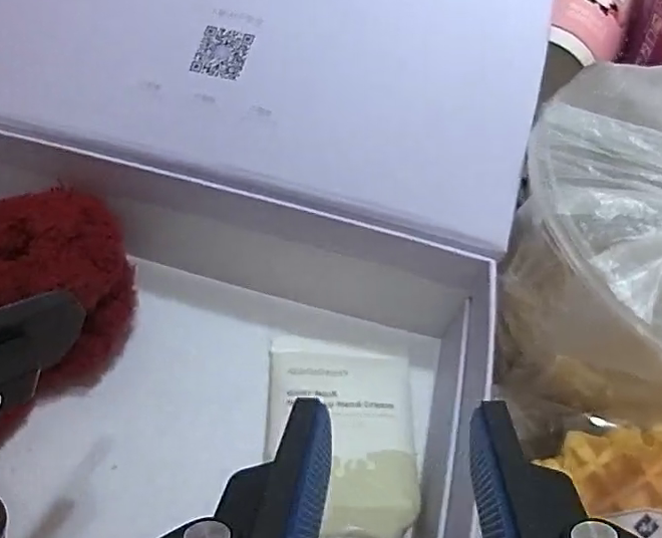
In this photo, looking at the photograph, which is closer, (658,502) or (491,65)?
(658,502)

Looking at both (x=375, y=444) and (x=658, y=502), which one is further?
(x=375, y=444)

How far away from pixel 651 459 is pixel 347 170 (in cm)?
13.5

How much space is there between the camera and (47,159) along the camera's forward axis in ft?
0.68

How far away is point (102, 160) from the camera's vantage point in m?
0.20

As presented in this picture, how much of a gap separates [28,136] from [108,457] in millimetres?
117

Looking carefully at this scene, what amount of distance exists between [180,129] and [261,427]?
0.11m

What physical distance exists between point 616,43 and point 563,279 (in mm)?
210

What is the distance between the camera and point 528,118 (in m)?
0.20

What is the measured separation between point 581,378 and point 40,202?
0.19 metres

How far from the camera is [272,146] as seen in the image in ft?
0.66

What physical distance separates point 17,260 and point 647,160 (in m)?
0.21

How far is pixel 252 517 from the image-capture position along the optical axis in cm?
8.7

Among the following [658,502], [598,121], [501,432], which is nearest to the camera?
[501,432]

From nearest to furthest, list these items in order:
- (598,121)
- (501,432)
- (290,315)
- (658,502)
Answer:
(501,432), (658,502), (598,121), (290,315)

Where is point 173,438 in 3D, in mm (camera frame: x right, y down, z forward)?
(-56, 59, 206)

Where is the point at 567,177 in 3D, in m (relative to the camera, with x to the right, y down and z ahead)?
(0.073, -0.029, 0.182)

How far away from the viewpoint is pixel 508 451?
9.7 centimetres

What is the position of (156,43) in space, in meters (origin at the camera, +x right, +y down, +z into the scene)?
(-0.064, -0.080, 0.206)

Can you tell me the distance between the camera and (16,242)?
18.8cm

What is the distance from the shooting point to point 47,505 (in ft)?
0.60

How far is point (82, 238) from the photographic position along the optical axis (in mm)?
193

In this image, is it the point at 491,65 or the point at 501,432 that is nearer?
the point at 501,432
